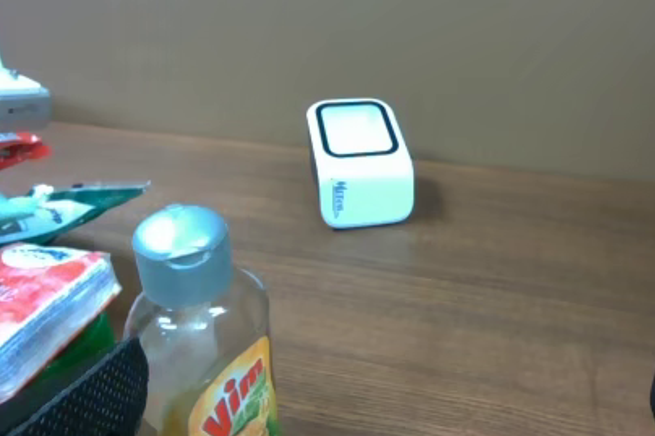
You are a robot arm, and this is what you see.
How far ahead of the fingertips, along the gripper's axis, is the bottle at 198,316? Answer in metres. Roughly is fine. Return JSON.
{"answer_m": 0.08}

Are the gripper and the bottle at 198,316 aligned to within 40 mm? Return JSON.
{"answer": false}

